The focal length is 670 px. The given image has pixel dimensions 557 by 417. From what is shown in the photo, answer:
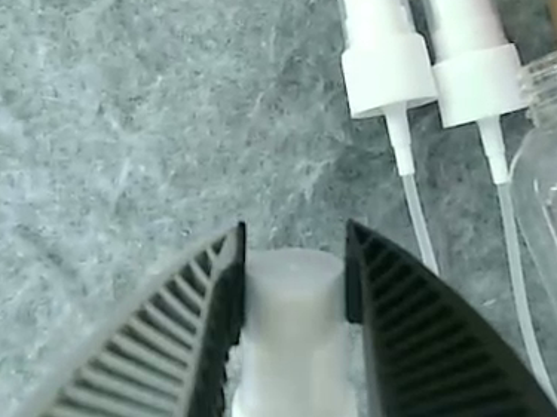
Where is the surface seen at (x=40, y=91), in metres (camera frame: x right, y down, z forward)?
(-0.063, -0.031, 0.182)

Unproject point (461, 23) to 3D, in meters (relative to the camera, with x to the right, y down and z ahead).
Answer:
(0.043, -0.044, 0.152)

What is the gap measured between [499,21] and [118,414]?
129 mm

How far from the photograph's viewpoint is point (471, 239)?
17.1 centimetres

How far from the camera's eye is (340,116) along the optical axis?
17.2 centimetres

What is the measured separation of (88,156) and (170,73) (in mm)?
31

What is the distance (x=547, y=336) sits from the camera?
17.0cm

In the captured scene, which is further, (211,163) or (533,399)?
(211,163)

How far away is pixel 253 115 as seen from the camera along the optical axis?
175 millimetres

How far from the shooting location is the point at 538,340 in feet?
0.560

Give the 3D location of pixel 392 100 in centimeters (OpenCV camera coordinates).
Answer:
(2.6, -2.5, 15.2)

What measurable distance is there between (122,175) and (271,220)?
41 millimetres

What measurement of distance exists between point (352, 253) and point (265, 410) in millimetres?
34

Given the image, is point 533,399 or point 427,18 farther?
point 427,18

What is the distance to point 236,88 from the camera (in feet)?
0.574

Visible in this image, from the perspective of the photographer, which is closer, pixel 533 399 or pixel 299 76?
pixel 533 399

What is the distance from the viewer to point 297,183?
6.90 inches

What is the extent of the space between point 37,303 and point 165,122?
0.060 metres

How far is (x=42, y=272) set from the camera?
187 mm

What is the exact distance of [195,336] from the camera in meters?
0.105

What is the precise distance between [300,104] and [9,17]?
0.264ft
